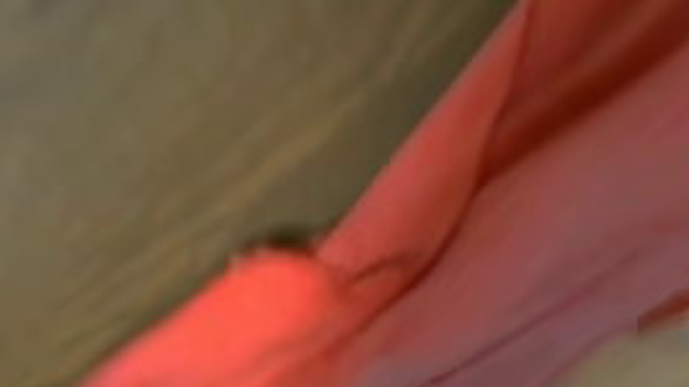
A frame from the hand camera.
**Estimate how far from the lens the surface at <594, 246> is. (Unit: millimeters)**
roughly 429 mm

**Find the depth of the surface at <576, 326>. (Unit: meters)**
roughly 0.430 m

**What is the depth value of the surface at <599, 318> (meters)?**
roughly 0.427 m

